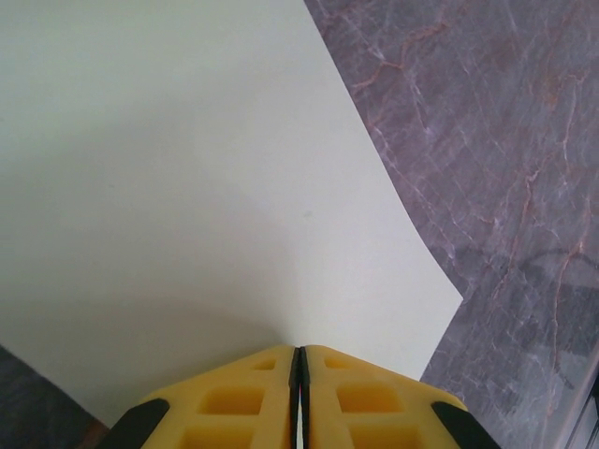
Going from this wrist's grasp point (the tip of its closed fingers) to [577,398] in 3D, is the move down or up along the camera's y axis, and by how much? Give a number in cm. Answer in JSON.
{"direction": "down", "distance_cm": 7.3}

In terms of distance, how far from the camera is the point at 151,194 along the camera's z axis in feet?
0.240

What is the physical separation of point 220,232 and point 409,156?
0.070 meters

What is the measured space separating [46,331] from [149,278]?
1.9 cm

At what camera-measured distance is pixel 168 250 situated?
0.249ft

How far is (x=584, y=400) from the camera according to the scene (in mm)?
236

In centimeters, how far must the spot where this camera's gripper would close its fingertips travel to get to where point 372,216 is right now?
4.7

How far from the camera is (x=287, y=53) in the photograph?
90 mm

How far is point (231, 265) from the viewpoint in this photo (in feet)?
0.277

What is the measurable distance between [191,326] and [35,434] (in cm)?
3.1

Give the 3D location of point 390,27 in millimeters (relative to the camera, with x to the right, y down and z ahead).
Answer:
(29, -61, 112)

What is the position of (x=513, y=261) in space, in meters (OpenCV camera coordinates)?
(0.100, 0.016, 0.167)

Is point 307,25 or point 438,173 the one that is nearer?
point 307,25

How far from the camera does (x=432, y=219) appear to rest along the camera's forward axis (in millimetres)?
129

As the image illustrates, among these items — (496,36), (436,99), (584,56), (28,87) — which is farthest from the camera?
(584,56)

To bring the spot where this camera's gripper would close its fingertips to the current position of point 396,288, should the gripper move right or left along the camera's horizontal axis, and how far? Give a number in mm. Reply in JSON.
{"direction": "right", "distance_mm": 32}

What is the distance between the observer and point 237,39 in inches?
3.24

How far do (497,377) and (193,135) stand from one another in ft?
0.547

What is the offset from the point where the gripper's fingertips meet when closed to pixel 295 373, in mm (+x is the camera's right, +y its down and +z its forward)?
(-1, -4, -17)

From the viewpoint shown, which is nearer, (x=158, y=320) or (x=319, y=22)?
(x=158, y=320)

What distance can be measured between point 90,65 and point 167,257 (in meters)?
0.038

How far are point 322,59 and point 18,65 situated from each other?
0.219 ft

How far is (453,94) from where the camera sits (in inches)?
5.23

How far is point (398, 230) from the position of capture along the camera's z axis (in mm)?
118

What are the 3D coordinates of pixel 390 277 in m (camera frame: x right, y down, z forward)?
(0.031, 0.017, 0.117)

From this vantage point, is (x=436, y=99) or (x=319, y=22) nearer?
(x=319, y=22)

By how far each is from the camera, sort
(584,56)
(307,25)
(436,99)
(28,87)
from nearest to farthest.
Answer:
(28,87)
(307,25)
(436,99)
(584,56)
